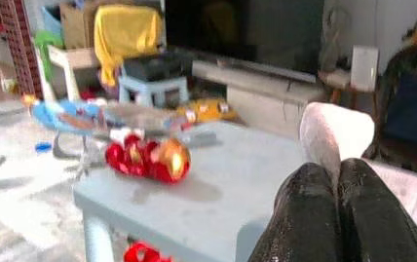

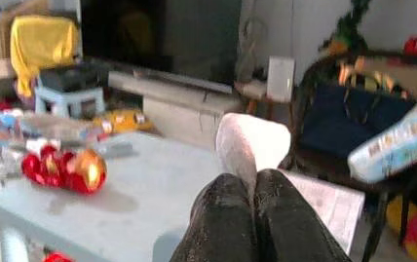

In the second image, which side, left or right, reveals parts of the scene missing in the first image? right
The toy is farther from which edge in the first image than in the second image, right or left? left
